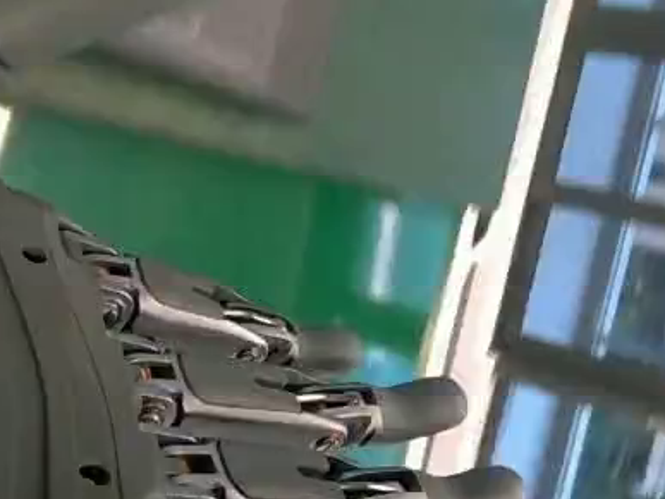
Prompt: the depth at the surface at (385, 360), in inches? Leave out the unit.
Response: 28.4

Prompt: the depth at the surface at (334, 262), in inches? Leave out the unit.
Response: 23.7

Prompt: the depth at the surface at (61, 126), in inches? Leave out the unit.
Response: 14.5

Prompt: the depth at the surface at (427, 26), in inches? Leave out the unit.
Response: 21.5

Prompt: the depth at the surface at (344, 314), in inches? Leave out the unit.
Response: 24.9

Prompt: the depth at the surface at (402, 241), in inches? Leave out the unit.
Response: 27.2

